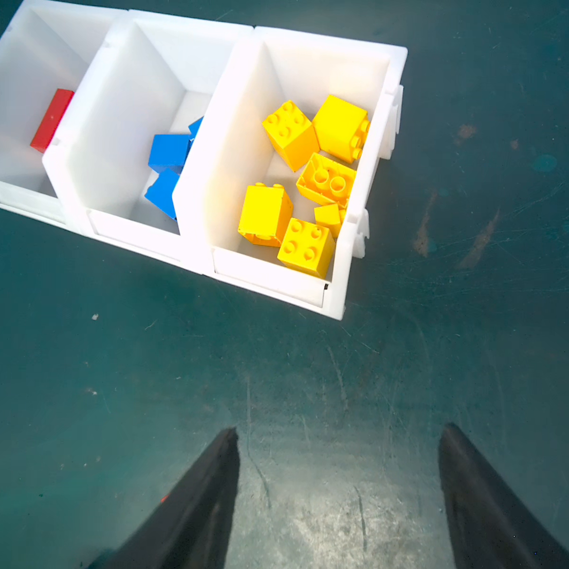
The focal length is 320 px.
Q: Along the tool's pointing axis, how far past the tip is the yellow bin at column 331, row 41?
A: 23.0cm
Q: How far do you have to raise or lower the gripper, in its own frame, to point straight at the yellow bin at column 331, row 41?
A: 12.8cm up
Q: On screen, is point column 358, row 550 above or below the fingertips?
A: below
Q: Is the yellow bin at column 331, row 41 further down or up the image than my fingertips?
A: up
